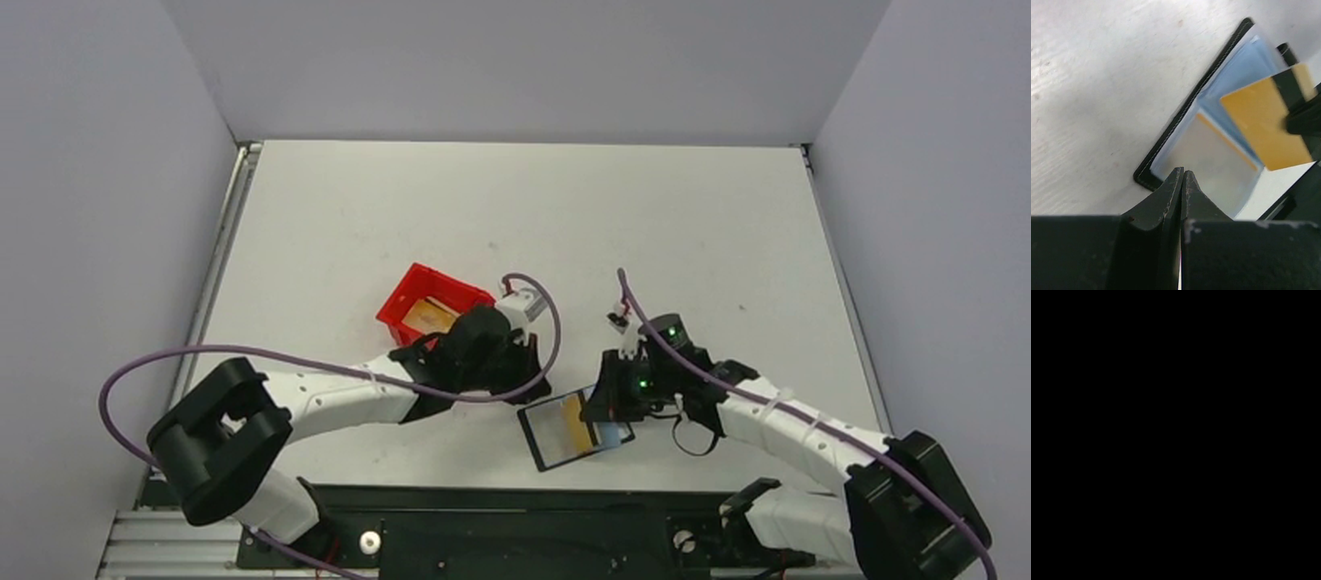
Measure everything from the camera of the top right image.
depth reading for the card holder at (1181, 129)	18.2 centimetres.
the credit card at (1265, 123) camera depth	15.9 centimetres.
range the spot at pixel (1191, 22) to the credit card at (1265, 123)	9.1 centimetres.
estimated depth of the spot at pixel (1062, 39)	14.2 centimetres.
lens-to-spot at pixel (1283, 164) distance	18.0 centimetres.
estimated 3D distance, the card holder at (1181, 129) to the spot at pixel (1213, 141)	3.1 centimetres.
